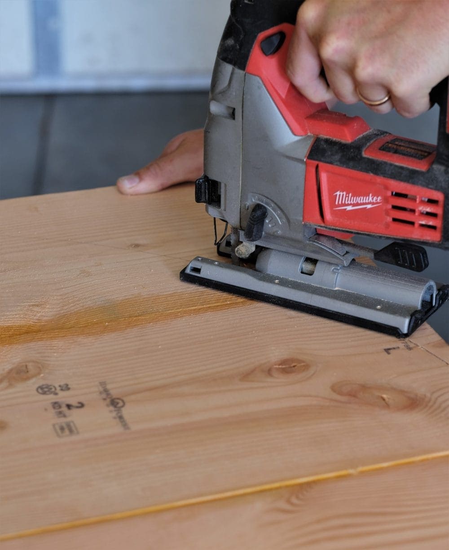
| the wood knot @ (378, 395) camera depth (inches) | 25.4 |
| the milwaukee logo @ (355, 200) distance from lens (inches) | 27.9 |
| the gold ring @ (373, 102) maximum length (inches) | 0.7 |
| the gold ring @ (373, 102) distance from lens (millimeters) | 691 |
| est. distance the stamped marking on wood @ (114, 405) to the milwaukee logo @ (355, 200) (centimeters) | 20.6 |
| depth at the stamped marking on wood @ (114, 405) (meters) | 0.631 |
